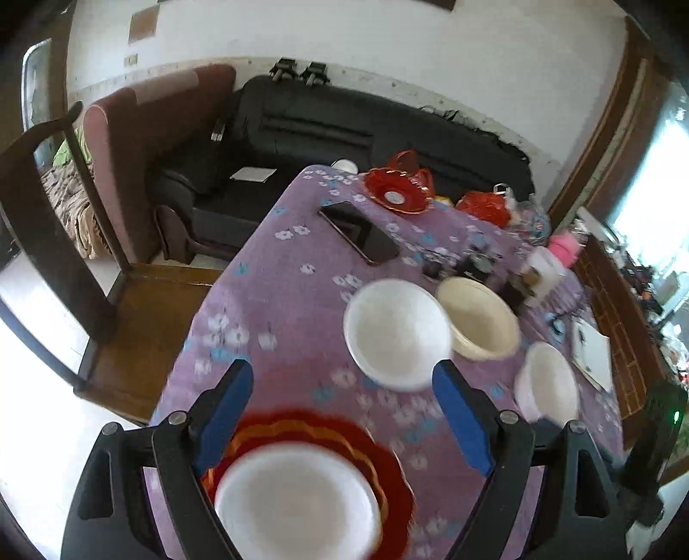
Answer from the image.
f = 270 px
Seen from the camera, of the purple flowered tablecloth at [293, 293] and the white plate at [297, 504] the further one is the purple flowered tablecloth.
Seen from the camera, of the black phone at [360, 233] and the small red dish at [398, 192] the further one is the small red dish.
Seen from the camera, of the cream bowl at [480, 317] and the white bowl at [396, 334] the further one is the cream bowl.
Seen from the camera, of the point at [356, 503] and the red scalloped plate at [379, 452] the further one is the red scalloped plate at [379, 452].
Seen from the camera, of the point at [384, 492] and the point at [440, 318] the further one is the point at [440, 318].
Seen from the camera, of the point at [308, 445] and the point at [282, 116] the further one is the point at [282, 116].
